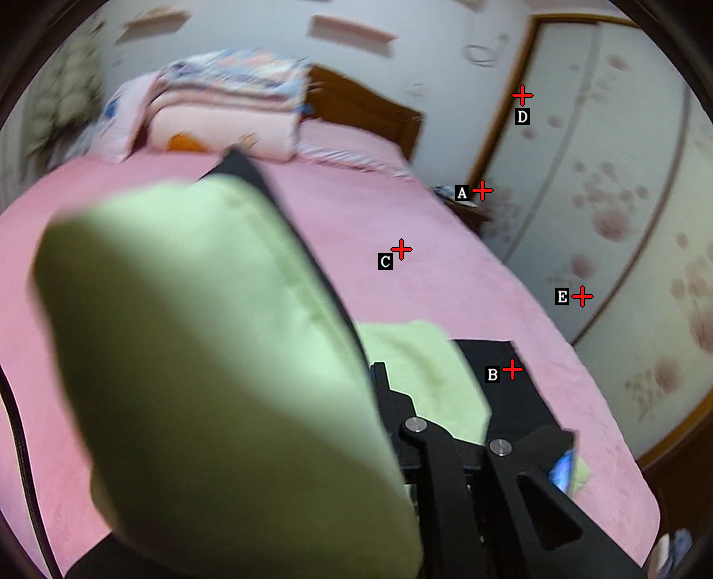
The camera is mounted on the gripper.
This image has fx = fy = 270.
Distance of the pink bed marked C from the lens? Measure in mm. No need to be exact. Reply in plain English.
638 millimetres or so.
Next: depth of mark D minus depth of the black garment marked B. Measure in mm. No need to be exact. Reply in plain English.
It's 901 millimetres farther away.
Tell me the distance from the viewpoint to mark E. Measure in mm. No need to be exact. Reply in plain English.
Mark E sits about 1004 millimetres away.
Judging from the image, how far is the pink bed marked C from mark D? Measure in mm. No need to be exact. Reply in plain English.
Around 1849 millimetres.
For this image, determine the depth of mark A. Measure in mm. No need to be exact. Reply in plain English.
That's 1790 millimetres.
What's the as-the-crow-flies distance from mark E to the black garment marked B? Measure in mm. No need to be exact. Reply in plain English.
My estimate is 1081 millimetres.
